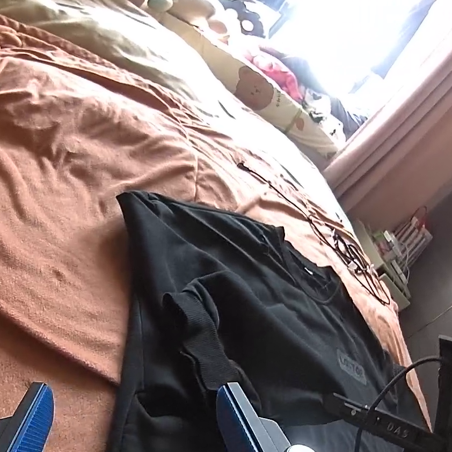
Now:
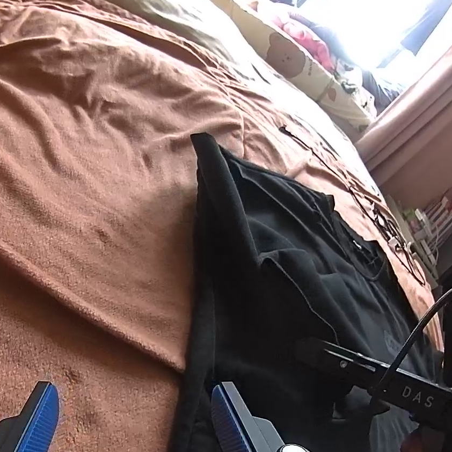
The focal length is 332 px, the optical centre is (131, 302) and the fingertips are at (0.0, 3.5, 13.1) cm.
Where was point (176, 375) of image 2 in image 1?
[114, 388]
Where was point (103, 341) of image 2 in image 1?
[55, 359]
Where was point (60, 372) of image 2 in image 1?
[21, 383]
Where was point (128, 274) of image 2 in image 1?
[78, 307]
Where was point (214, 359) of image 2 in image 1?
[142, 376]
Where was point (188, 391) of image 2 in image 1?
[121, 400]
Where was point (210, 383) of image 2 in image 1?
[141, 393]
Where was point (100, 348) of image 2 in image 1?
[53, 365]
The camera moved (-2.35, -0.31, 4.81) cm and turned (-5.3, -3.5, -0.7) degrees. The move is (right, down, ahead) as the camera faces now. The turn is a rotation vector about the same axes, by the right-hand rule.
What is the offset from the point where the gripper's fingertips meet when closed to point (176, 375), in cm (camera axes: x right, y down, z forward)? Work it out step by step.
In image 1: (114, 388)
Lens distortion: small
With the camera's turn undone = (114, 388) rotated by (5.3, 3.5, 0.7) degrees = (134, 356)
Disparity in x = 134 - 176 = -42 px
Pixels from centre = 134 - 131 = 3 px
Depth = (focal length × move right - pixels from centre × move ahead) / disparity = (332 × (-2.35) - 3 × 4.81) / (-42) = (-780.2 - 14.43) / (-42) = -794.63 / (-42) = 18.9 cm
Right of the camera = (x - centre x) × depth / focal length = (176 - 131) × 18.9 / 332 = 2.6 cm
Down from the camera = (y - centre y) × depth / focal length = (375 - 302) × 18.9 / 332 = 4.2 cm
Offset = (right, down, depth) - fingertips = (2.6, 4.2, 18.9) - (0.0, 3.5, 13.1) = (2.6, 0.7, 5.8) cm
If I closed now, would that point be between the fingertips? no
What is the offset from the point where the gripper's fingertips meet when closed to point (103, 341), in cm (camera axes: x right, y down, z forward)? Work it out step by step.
In image 1: (55, 359)
Lens distortion: small
With the camera's turn undone = (55, 359) rotated by (5.3, 3.5, 0.7) degrees = (76, 327)
Disparity in x = 76 - 103 = -27 px
Pixels from centre = 76 - 131 = -55 px
Depth = (focal length × move right - pixels from centre × move ahead) / disparity = (332 × (-2.35) - (-55) × 4.81) / (-27) = (-780.2 - (-264.55)) / (-27) = -515.65 / (-27) = 19.1 cm
Right of the camera = (x - centre x) × depth / focal length = (103 - 131) × 19.1 / 332 = -1.6 cm
Down from the camera = (y - centre y) × depth / focal length = (341 - 302) × 19.1 / 332 = 2.2 cm
Offset = (right, down, depth) - fingertips = (-1.6, 2.2, 19.1) - (0.0, 3.5, 13.1) = (-1.6, -1.3, 6.0) cm
If I closed now, would that point be between the fingertips? no
